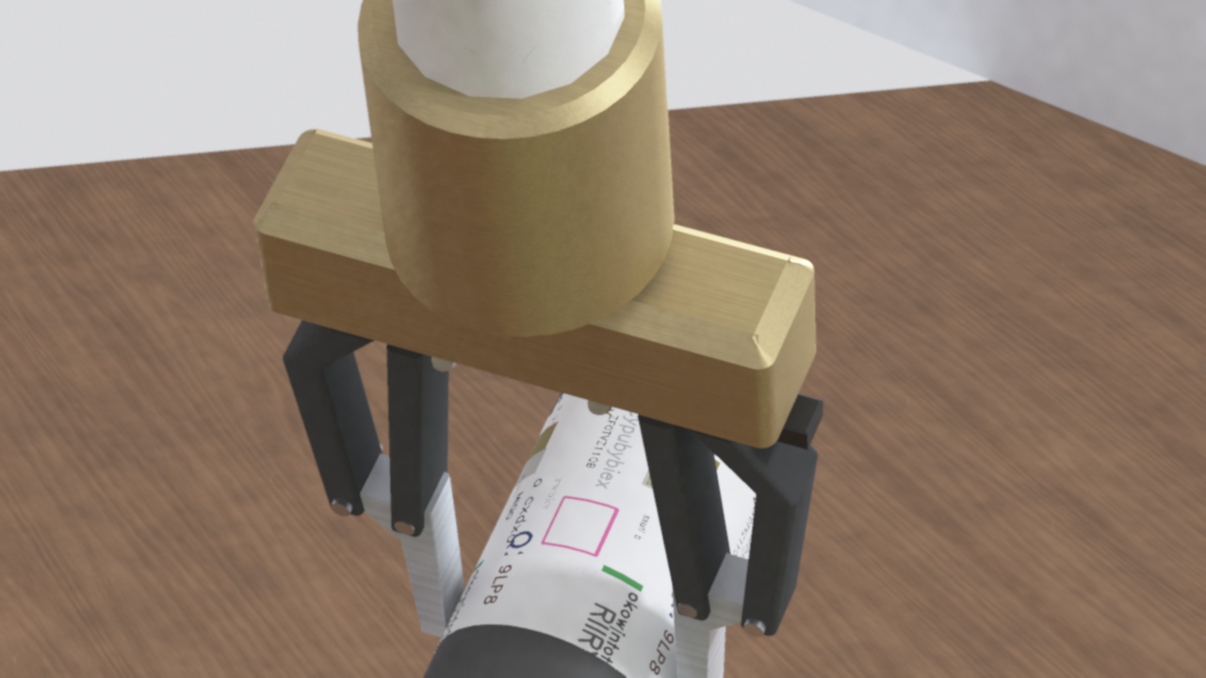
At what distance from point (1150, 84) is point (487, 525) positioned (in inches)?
50.78

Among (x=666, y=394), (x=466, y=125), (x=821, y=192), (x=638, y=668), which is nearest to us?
(x=466, y=125)

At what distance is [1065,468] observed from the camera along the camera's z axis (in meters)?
4.113

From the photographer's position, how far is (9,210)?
4.698 meters

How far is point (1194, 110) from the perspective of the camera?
16.152 feet

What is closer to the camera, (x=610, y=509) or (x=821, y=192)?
(x=610, y=509)

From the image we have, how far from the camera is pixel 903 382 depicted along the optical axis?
4.302m

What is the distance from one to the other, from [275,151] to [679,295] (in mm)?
3999

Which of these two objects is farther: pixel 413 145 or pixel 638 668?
pixel 638 668

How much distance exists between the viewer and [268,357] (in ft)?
14.189

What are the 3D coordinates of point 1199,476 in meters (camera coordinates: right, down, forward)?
(0.520, 0.120, 4.102)

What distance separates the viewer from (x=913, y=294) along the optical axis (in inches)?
178.25

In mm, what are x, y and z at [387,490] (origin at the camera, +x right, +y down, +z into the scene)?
(-47, 33, 1018)

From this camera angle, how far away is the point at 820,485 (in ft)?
13.328

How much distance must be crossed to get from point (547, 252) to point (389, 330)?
69 millimetres

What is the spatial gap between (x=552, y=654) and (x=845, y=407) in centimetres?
323.3

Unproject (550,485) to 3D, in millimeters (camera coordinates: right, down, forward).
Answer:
(-12, 33, 1046)

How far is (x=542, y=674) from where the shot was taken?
1.012 m

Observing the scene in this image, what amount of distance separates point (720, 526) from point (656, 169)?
12.3 centimetres

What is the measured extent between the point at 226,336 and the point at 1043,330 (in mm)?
768

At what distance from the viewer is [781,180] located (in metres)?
4.845

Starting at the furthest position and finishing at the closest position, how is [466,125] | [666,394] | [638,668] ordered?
1. [638,668]
2. [666,394]
3. [466,125]
